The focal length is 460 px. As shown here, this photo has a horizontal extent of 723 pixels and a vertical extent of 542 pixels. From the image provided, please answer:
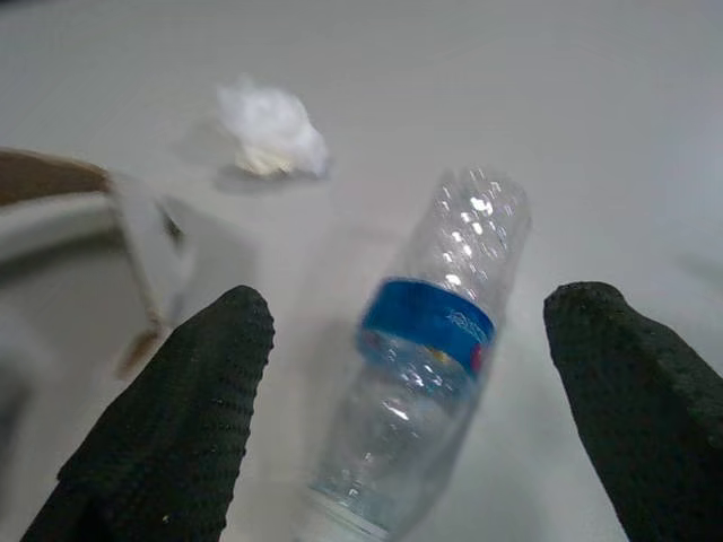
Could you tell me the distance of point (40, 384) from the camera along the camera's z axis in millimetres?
214

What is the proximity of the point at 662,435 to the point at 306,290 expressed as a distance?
7.54 inches

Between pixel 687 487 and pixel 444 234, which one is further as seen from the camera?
pixel 444 234

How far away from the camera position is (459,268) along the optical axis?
0.215 metres

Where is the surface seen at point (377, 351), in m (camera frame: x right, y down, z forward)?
(0.005, 0.032, 0.180)

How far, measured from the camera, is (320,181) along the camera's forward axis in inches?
11.48

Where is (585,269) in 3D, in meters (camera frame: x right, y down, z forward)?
(0.116, 0.000, 0.242)

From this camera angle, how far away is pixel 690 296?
0.238m

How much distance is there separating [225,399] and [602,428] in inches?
2.48

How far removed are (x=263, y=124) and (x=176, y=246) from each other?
0.085 m

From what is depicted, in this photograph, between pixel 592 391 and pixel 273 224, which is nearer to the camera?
pixel 592 391

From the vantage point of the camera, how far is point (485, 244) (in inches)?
9.08

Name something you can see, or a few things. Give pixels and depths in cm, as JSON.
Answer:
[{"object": "tissue", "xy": [268, 130], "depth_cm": 26.6}]

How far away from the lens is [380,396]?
0.188 m

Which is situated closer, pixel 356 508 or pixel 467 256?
pixel 356 508

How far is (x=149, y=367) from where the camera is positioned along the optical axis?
0.231 feet

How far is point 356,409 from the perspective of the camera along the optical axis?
7.80 inches
